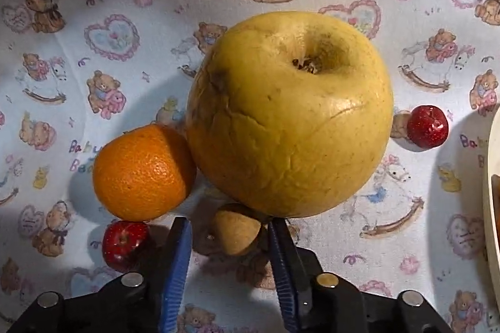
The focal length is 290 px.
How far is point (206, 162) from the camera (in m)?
0.11
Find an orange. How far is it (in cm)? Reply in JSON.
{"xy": [144, 172], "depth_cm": 11.3}
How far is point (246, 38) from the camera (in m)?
0.10
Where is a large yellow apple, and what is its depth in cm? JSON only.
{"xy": [290, 115], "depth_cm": 8.4}
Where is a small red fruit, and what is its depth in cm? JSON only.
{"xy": [428, 124], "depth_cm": 13.0}
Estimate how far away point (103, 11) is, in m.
0.13
